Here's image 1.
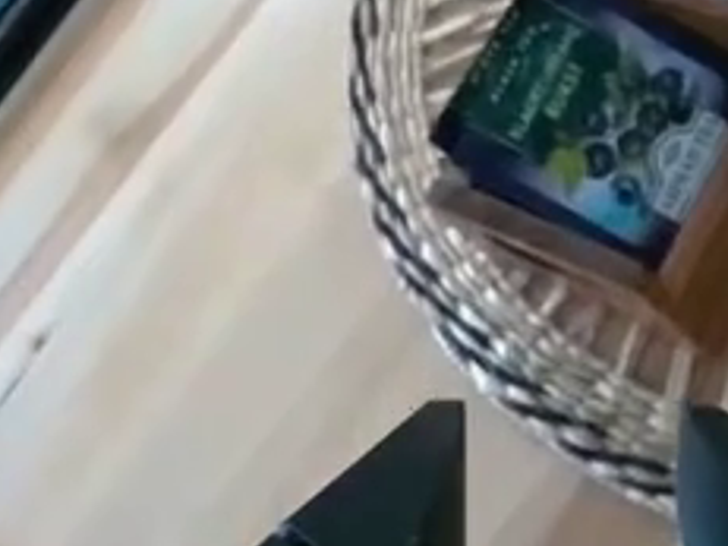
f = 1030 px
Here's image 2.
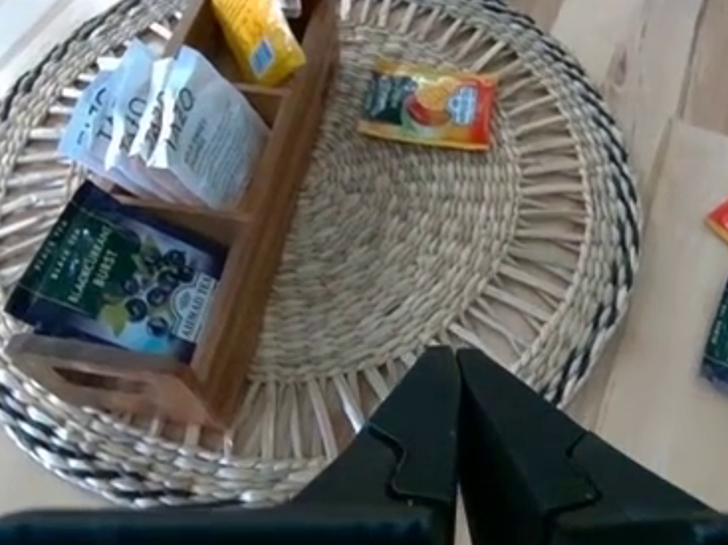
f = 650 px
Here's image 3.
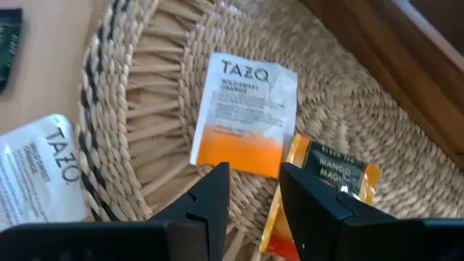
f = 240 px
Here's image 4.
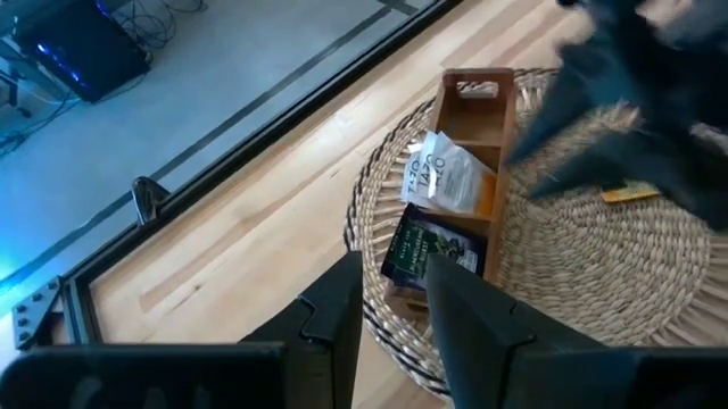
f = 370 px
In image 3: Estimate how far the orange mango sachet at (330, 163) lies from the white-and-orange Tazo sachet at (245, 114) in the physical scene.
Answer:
A string stretched from the white-and-orange Tazo sachet at (245, 114) to the orange mango sachet at (330, 163) would measure 65 millimetres.
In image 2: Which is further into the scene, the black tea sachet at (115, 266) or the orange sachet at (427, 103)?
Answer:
Between the black tea sachet at (115, 266) and the orange sachet at (427, 103), the one lying at greater depth is the orange sachet.
